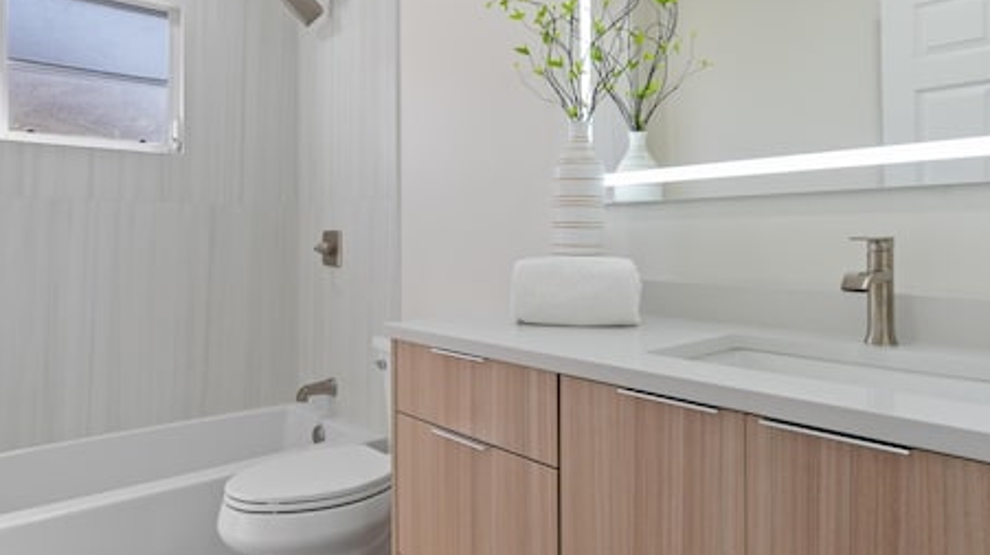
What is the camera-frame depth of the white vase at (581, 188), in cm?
146.4
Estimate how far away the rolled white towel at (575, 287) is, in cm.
130.6
